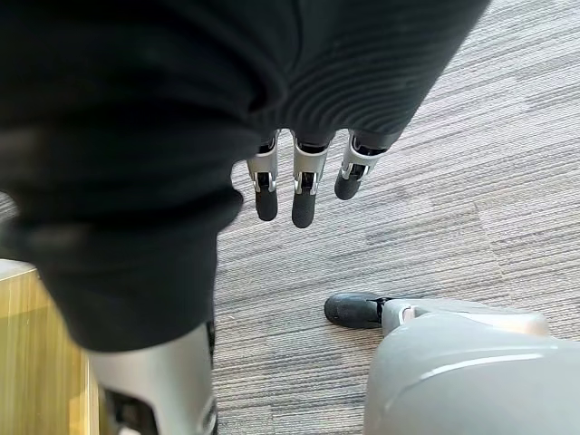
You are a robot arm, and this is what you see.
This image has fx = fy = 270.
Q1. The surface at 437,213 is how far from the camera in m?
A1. 0.524 metres.

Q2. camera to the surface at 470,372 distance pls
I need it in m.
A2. 0.121 metres.

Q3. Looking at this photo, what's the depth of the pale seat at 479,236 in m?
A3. Not in view.

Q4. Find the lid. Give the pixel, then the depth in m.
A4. Not in the image.

